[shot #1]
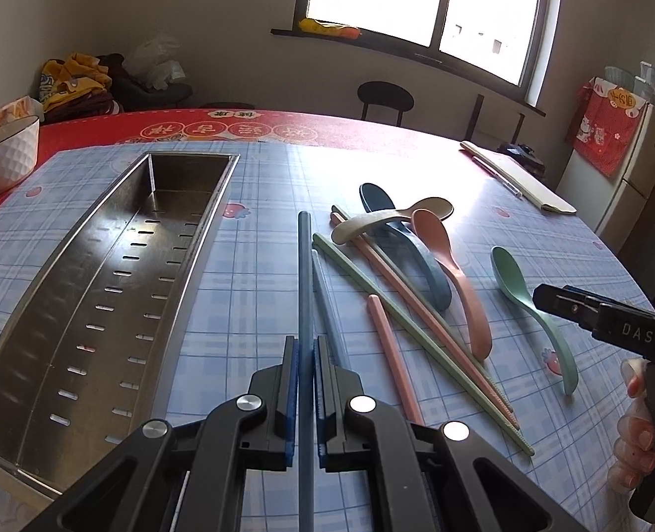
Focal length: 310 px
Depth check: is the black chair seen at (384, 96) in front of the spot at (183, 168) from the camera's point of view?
No.
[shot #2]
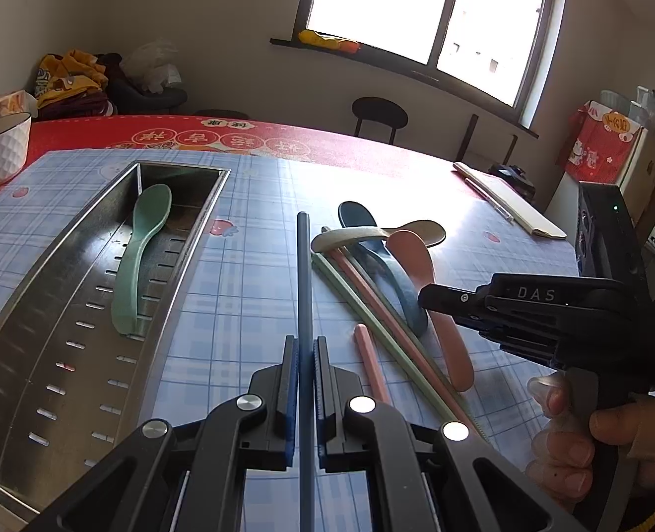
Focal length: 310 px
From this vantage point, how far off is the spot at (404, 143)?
About 1.356 meters.
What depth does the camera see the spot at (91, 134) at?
About 0.363 meters.
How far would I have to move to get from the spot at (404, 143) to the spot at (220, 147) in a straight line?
About 1.169 meters.
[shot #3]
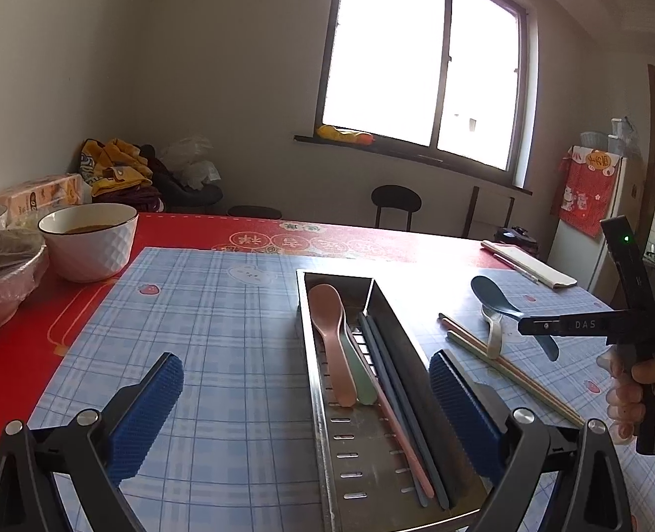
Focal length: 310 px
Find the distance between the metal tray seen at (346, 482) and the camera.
About 0.155 meters.
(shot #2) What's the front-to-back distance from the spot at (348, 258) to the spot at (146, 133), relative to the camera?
About 0.150 meters.
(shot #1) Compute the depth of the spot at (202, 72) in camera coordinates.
About 0.984 meters.
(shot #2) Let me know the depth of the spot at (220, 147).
About 0.400 meters.
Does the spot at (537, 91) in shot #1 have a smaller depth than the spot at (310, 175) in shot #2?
No.
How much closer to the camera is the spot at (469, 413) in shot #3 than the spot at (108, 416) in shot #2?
0.032 meters.
